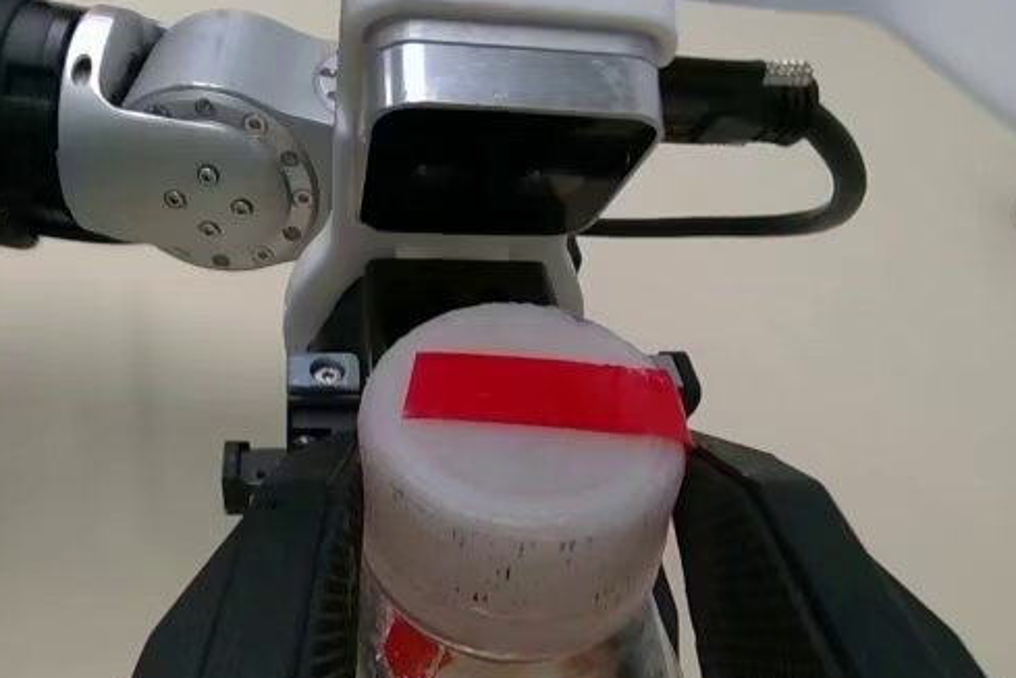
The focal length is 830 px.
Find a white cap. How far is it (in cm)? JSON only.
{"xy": [514, 537], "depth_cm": 8.3}
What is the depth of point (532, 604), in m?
0.088
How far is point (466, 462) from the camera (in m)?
0.088
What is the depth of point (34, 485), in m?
0.283
